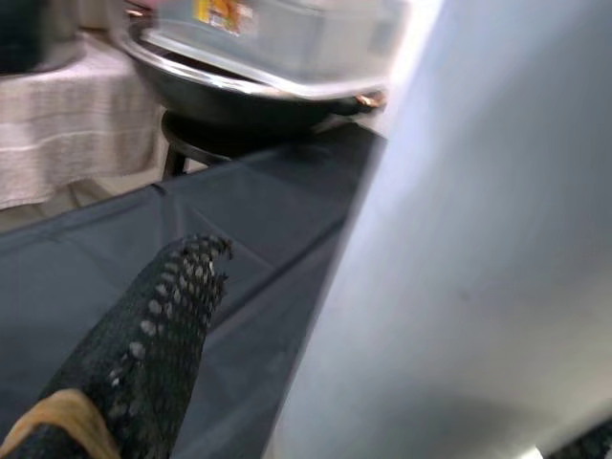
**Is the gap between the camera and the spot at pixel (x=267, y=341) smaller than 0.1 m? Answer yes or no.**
No.

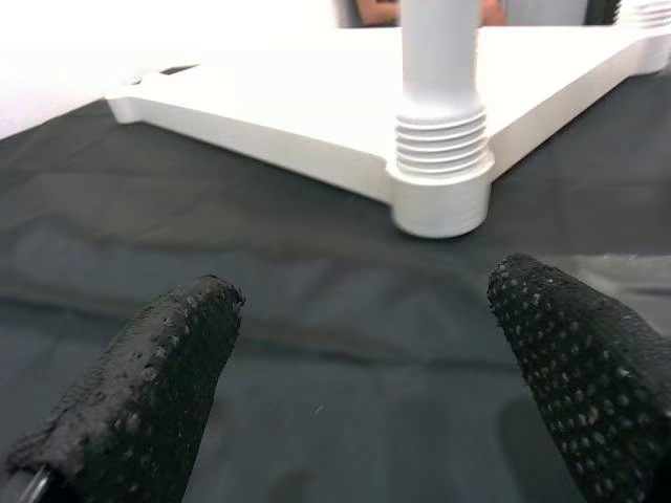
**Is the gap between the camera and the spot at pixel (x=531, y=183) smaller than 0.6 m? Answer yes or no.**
Yes.

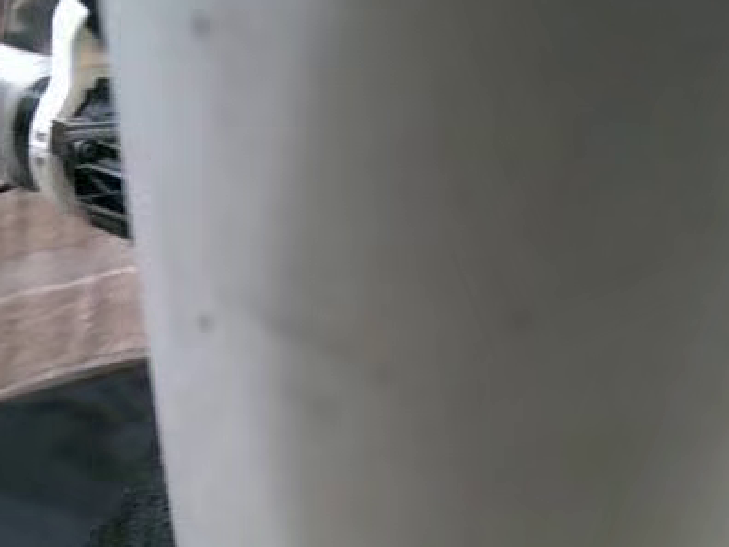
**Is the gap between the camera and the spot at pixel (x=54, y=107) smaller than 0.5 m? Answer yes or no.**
Yes.

